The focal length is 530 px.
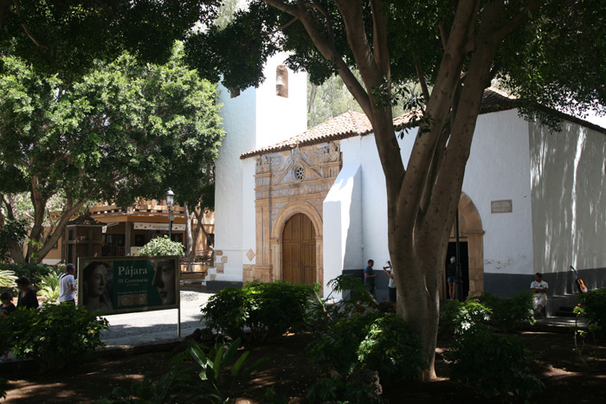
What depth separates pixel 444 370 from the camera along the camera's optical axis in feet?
20.8

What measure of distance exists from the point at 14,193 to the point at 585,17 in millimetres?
20810

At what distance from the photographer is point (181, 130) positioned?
20.2 m

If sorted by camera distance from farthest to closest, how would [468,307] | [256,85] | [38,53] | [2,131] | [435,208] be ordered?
[2,131] > [256,85] > [38,53] > [468,307] > [435,208]

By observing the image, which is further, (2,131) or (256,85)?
(2,131)

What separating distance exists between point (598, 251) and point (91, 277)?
13.3 m

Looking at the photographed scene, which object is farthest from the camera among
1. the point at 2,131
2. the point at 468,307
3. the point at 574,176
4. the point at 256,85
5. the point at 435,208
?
the point at 2,131

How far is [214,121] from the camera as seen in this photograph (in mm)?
21031

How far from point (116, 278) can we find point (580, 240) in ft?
38.7

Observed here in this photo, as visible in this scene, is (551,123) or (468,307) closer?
(468,307)

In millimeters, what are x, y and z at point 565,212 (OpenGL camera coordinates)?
(6716, -266, -13430)

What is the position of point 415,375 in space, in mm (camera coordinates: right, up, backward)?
(1147, -1766, -5332)

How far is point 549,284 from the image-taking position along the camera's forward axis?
12.5m

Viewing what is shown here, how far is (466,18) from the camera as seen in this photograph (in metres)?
5.57

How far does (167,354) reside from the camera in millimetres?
7859

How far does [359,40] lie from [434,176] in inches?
71.7

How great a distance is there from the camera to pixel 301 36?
962 centimetres

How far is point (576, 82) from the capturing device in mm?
10742

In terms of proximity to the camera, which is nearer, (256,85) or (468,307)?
(468,307)

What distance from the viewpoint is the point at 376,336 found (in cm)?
539

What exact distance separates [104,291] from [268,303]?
8.21 feet

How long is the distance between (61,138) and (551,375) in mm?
16799

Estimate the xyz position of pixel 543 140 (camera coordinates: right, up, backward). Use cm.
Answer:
(589, 151, -1288)
